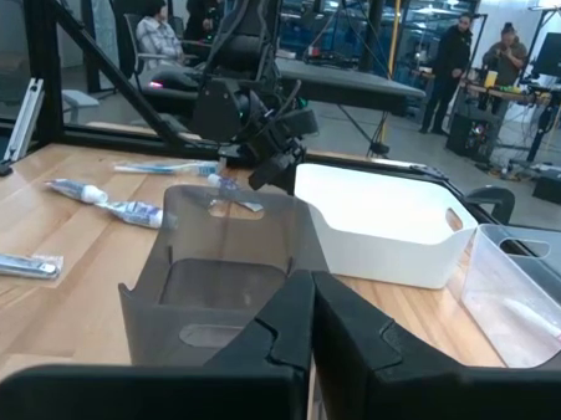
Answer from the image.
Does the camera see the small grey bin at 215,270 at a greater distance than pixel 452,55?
no
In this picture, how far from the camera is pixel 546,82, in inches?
152.0 inches
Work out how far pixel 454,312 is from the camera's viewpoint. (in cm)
41.3 centimeters
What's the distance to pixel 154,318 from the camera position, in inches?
9.3 inches
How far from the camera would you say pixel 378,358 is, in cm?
6.1 centimeters
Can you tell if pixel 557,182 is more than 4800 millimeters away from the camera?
no
